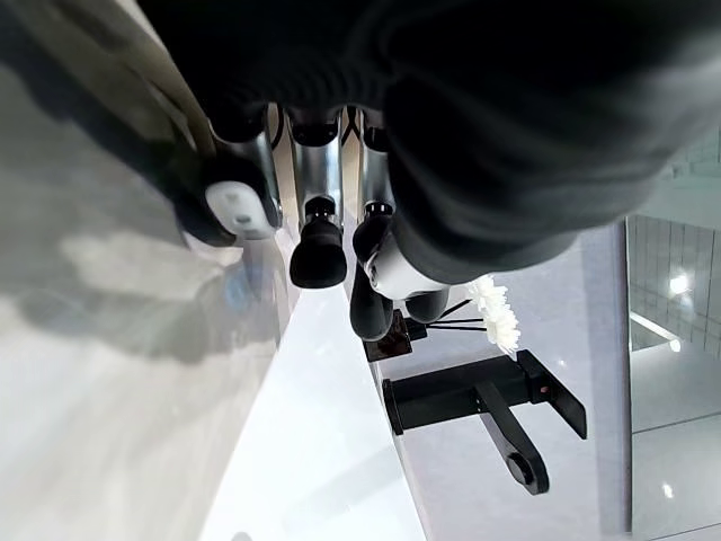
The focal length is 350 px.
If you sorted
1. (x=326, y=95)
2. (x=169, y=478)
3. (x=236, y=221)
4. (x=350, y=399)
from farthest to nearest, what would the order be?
(x=350, y=399)
(x=236, y=221)
(x=169, y=478)
(x=326, y=95)

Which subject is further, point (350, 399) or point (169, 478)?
point (350, 399)

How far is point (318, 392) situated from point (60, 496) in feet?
0.919

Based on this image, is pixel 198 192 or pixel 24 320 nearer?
pixel 24 320

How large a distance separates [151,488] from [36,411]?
0.097 feet

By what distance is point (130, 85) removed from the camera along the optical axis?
97 millimetres

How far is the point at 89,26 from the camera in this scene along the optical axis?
0.275ft

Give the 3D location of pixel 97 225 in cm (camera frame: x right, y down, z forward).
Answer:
(-6.4, -1.5, 8.3)

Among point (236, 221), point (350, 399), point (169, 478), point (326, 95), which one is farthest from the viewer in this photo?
point (350, 399)

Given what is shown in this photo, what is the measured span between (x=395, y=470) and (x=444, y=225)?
392 mm

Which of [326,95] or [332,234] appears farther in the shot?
[332,234]

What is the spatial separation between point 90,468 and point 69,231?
5.0 centimetres

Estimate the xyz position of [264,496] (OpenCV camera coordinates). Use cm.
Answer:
(-10.1, 20.1, 34.3)

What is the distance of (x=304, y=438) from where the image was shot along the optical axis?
13.55 inches

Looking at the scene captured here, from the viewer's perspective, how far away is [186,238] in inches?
4.32

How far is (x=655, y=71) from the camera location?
37mm

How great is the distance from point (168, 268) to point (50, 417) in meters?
0.047

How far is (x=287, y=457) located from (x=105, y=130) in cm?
32.7

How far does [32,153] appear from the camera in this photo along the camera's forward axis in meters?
0.071

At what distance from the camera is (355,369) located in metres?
0.341

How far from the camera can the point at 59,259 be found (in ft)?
0.244

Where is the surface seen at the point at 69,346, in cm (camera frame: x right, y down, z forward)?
(-6.4, 1.2, 7.5)

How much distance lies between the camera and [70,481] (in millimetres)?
66
